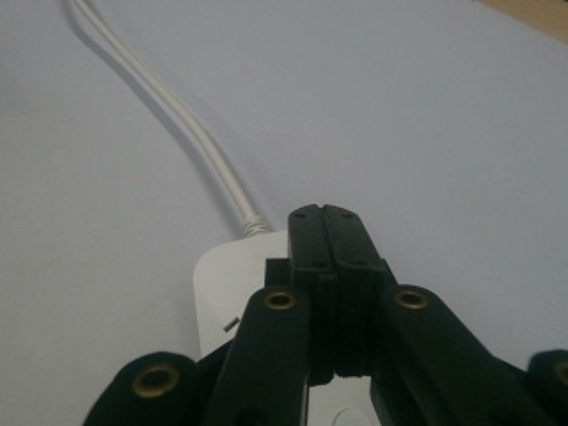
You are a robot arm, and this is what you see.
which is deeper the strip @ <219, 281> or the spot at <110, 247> Comparing how far the strip @ <219, 281> and the spot at <110, 247> are from the camera, the farther is the spot at <110, 247>.
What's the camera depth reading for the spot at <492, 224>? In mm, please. The spot at <492, 224> has a depth from the camera of 222 millimeters.
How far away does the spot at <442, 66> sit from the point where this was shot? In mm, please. The z-distance from the camera to the spot at <442, 66> is 296 millimeters.
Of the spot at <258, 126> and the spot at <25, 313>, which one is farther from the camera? Depth comparison of the spot at <25, 313> and the spot at <258, 126>: the farther is the spot at <258, 126>.
